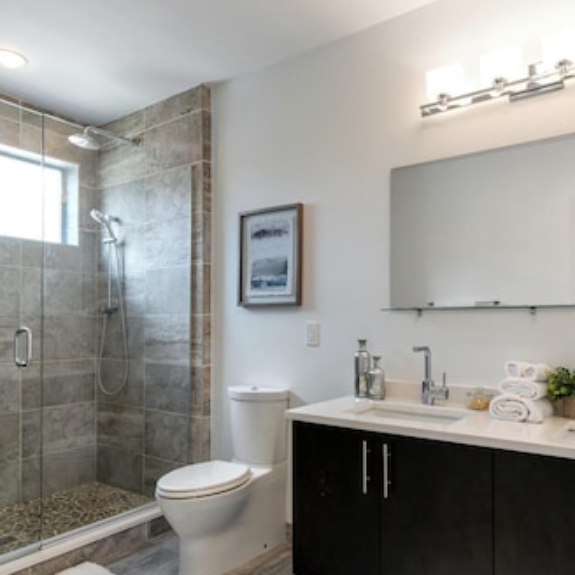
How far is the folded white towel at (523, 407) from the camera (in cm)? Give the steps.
Edges: (489, 405), (551, 412)
True size ≈ 22.6 cm
Size in the image = sqrt((551 - 489)^2 + (412 - 405)^2) = 62 px
Focal length ≈ 480 px
Distance from the camera = focal length * true size / size in the image = 480 * 22.6 / 62 = 175.0 cm
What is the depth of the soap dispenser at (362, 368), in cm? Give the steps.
Edges: (364, 338), (360, 398)
True size ≈ 27.6 cm
Size in the image = sqrt((364 - 360)^2 + (398 - 338)^2) = 60 px
Distance from the camera = focal length * true size / size in the image = 480 * 27.6 / 60 = 220.8 cm
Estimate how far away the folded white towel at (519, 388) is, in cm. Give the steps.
Edges: (499, 383), (546, 392)
True size ≈ 17.3 cm
Size in the image = sqrt((546 - 499)^2 + (392 - 383)^2) = 48 px
Distance from the camera = focal length * true size / size in the image = 480 * 17.3 / 48 = 173.0 cm
